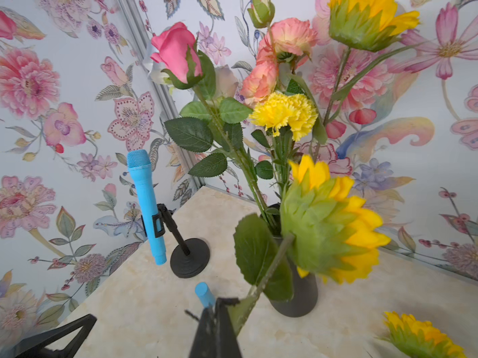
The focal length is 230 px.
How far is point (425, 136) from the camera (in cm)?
33.8
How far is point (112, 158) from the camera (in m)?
0.651
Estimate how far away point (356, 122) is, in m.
0.388
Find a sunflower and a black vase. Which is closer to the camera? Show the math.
Sunflower: at (416, 337), depth ≈ 32.1 cm
Black vase: at (301, 307), depth ≈ 40.8 cm
Depths: 32.1 < 40.8
Answer: sunflower
